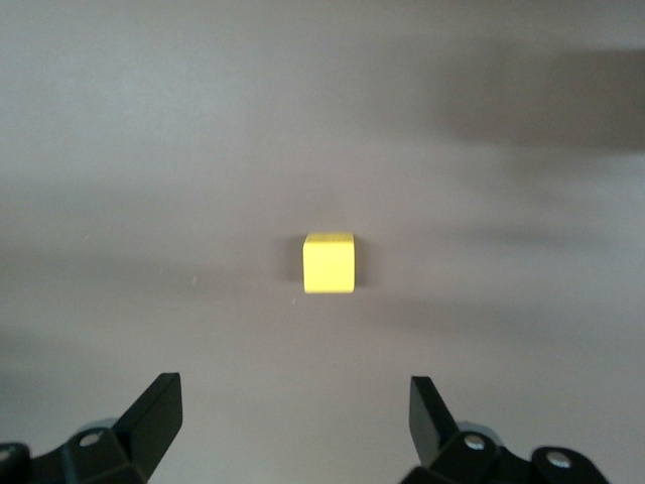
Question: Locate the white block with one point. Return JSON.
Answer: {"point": null}

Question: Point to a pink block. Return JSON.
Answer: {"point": null}

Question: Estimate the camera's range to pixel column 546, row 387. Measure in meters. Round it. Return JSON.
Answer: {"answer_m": 0.46}

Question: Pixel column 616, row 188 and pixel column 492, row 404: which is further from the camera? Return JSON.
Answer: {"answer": "pixel column 492, row 404"}

